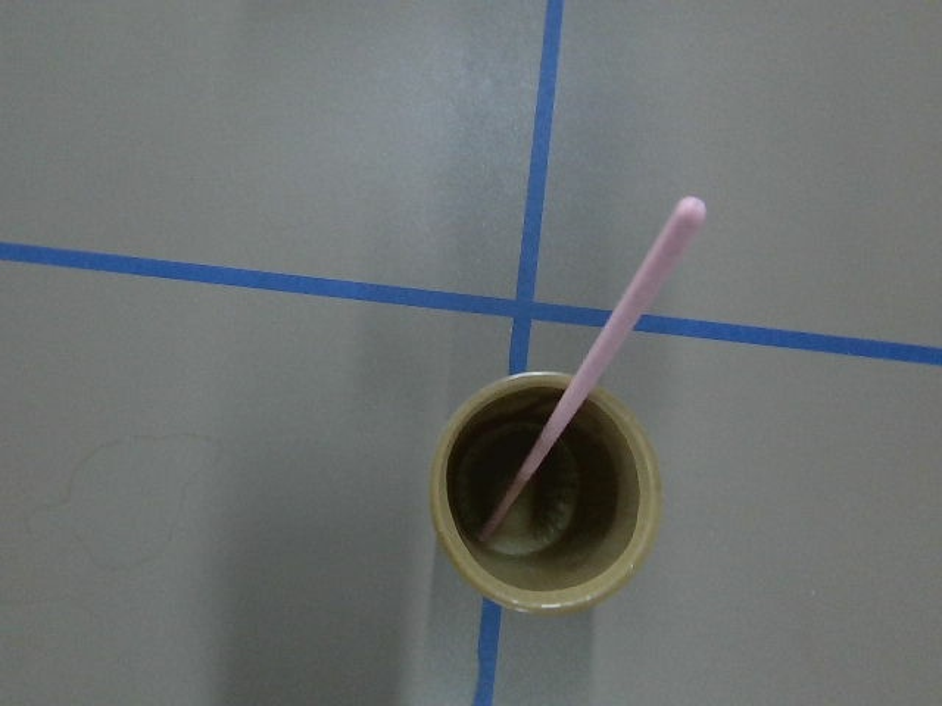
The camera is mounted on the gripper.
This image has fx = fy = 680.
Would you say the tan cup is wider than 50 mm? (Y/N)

Y.

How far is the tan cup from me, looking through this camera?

319 mm.

